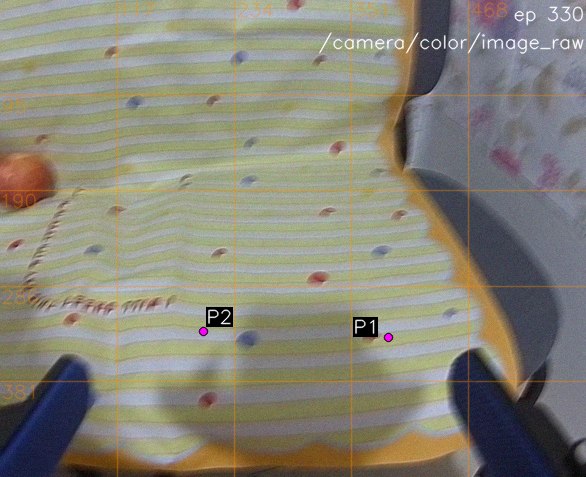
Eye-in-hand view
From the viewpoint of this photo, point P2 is 13.7 inches away.
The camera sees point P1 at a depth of 14.1 inches.
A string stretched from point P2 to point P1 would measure 6.0 inches.
